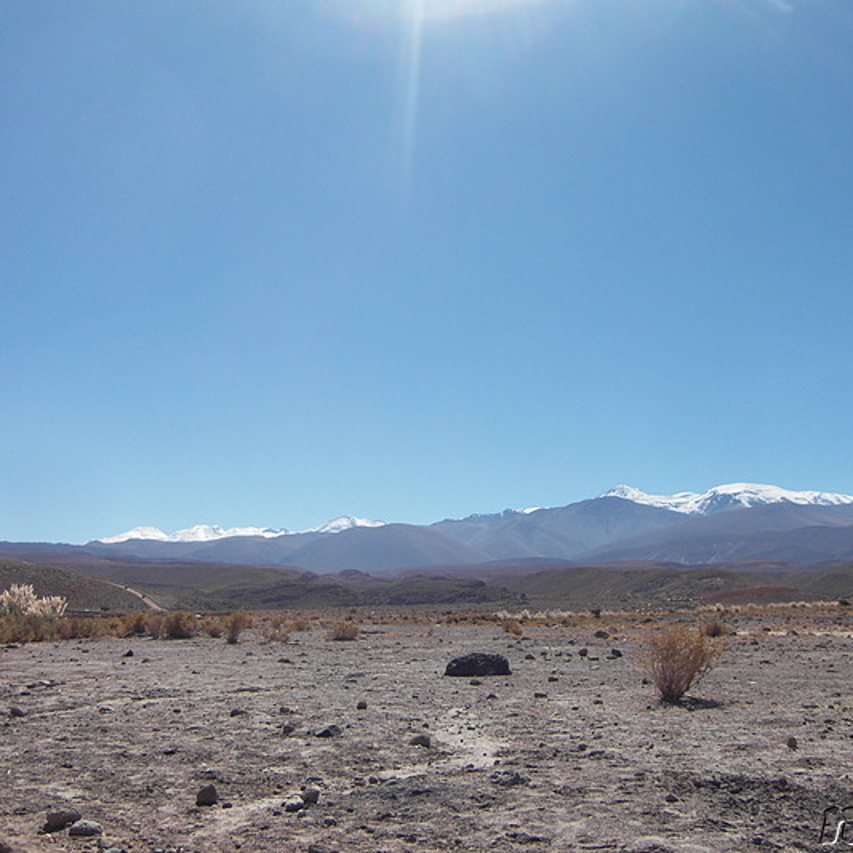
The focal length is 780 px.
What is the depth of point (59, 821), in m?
6.133
